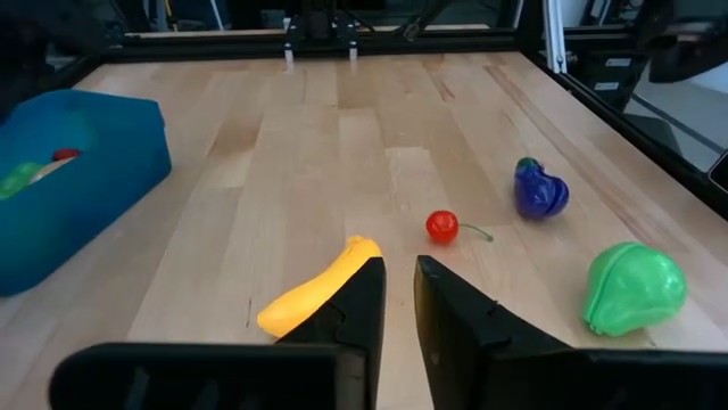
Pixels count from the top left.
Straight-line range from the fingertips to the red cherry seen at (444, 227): 17.7 cm.
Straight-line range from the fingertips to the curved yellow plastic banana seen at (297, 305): 12.3 cm.
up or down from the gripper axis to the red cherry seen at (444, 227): Down.
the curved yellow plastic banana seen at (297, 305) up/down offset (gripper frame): Down by 7.1 cm.
